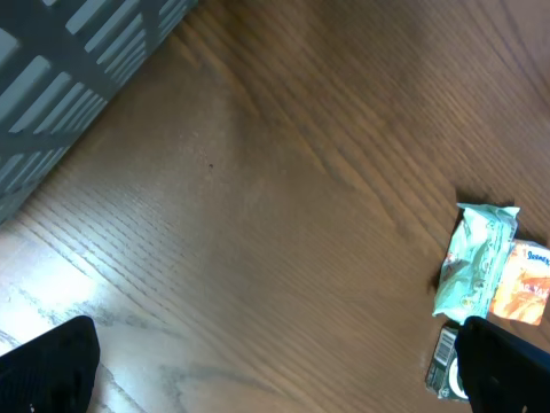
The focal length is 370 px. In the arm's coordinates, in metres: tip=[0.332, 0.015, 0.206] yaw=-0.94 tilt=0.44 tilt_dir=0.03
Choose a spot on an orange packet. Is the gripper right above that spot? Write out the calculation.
Orange packet: at (532, 264)
Where the gripper would land: (205, 223)
Gap right in the picture ≈ 0.301 m
Gap up in the picture ≈ -0.043 m
Picture right, in the arm's axes = (cos(yaw), sin(yaw)) = (cos(-0.94), sin(-0.94)) = (0.590, -0.808)
Picture up, in the arm's axes = (-sin(yaw), cos(yaw)) = (0.808, 0.590)
Move = gap right · picture right + gap up · picture up = 0.301 · (0.590, -0.808) + (-0.043) · (0.808, 0.590) = (0.143, -0.269) m
New position = tip + move = (0.332, 0.015) + (0.143, -0.269) = (0.475, -0.254) m
Length of the move = √(0.143² + (-0.269)²) = 0.305 m
Lined up (within 0.02 m)? 0.305 ≥ 0.02, so no
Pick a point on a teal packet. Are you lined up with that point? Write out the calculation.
Teal packet: at (479, 251)
Where the gripper would land: (205, 223)
Gap right in the picture ≈ 0.239 m
Gap up in the picture ≈ -0.027 m
Picture right, in the arm's axes = (cos(yaw), sin(yaw)) = (cos(-0.94), sin(-0.94)) = (0.590, -0.808)
Picture up, in the arm's axes = (-sin(yaw), cos(yaw)) = (0.808, 0.590)
Move = gap right · picture right + gap up · picture up = 0.239 · (0.590, -0.808) + (-0.027) · (0.808, 0.590) = (0.119, -0.209) m
New position = tip + move = (0.332, 0.015) + (0.119, -0.209) = (0.451, -0.194) m
Length of the move = √(0.119² + (-0.209)²) = 0.241 m
Lined up (within 0.02 m)? 0.241 ≥ 0.02, so no
